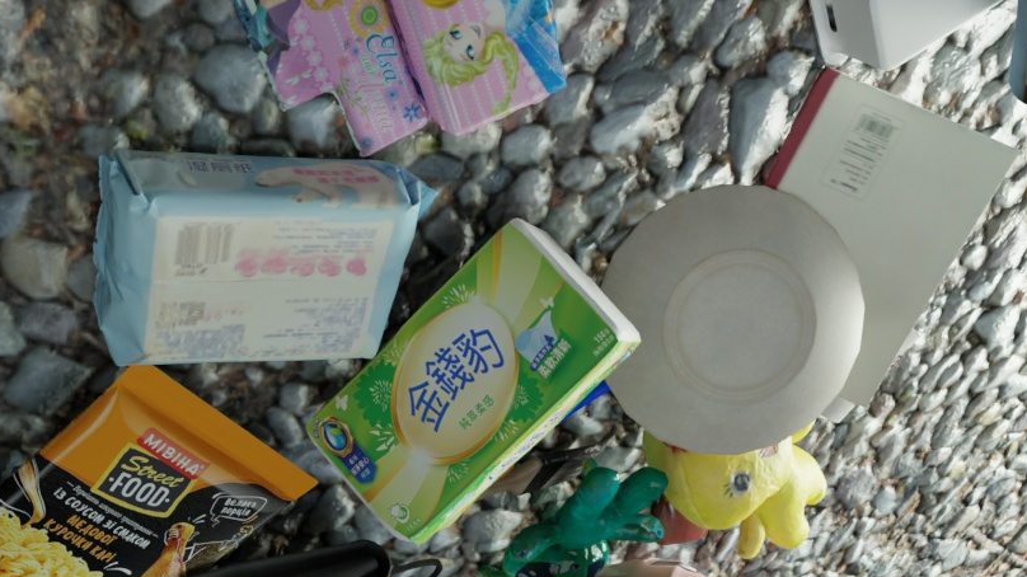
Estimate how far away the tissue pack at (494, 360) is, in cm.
76.1
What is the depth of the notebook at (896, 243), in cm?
81.5
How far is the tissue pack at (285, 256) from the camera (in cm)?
65.2
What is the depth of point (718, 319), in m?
0.781
